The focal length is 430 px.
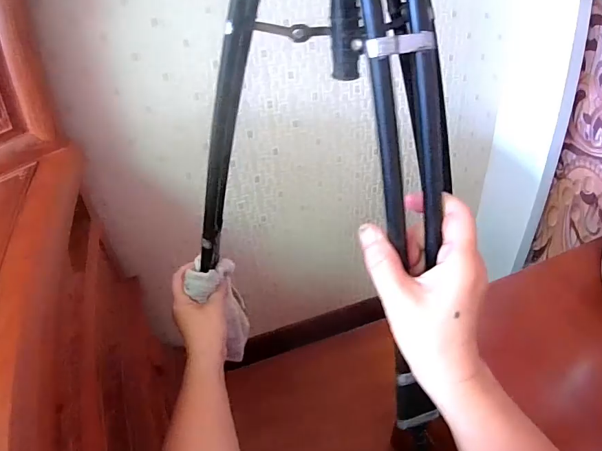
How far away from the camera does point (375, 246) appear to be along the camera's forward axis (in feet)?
0.848

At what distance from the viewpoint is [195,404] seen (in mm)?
358

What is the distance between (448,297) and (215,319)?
296 mm

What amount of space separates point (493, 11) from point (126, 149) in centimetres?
69.8

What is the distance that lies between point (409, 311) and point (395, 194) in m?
0.071

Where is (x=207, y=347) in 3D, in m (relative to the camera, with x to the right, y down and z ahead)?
(-0.100, 0.126, 0.423)

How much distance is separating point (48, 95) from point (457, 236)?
1.740 ft

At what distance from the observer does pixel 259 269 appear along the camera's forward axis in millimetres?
860

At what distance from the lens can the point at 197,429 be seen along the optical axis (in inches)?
12.95

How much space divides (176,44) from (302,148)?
28.2 centimetres

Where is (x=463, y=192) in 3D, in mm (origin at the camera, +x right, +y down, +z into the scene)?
(365, -82, 912)

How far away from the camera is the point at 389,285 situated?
0.251 m

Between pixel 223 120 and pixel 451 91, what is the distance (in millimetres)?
587

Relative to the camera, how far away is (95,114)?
0.564 m

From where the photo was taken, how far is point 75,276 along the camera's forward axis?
0.434 metres

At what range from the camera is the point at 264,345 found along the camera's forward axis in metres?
0.954

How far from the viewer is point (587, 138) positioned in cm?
69.3

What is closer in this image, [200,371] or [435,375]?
[435,375]

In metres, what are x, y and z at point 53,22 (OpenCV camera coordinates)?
(-0.343, -0.293, 0.465)
